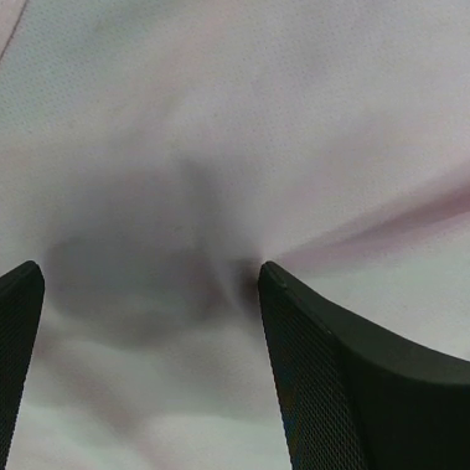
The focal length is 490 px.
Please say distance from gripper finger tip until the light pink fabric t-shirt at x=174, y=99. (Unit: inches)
Around 2.1 inches
